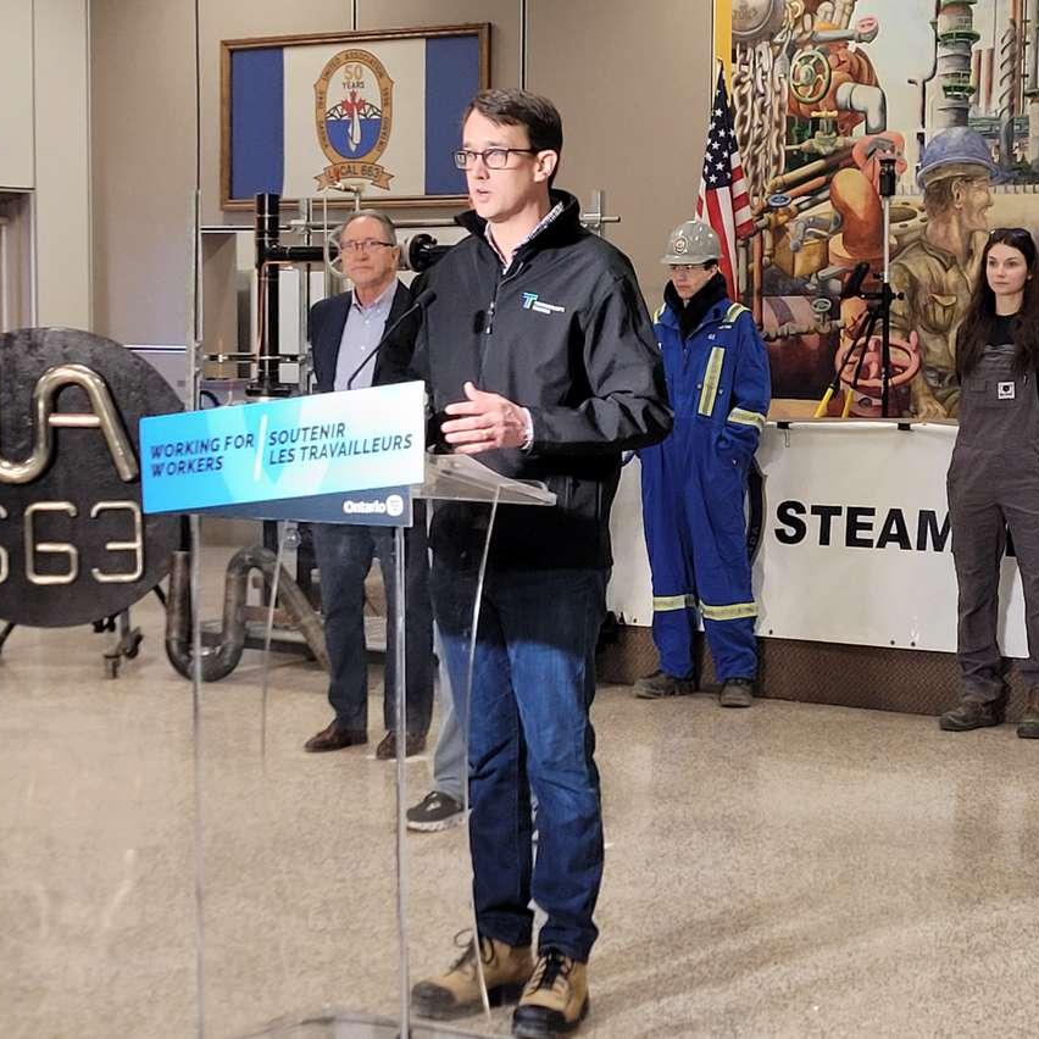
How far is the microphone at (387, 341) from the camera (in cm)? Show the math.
Opposite edges: (416, 281), (352, 388)
Actual size parallel to the image plane ≈ 20.6 cm
Size in the image = √((416 - 352)² + (388 - 281)²) = 125 px
Focal length ≈ 1710 px
Depth = focal length · actual size / size in the image = 1710 · 20.6 / 125 = 281.8 cm
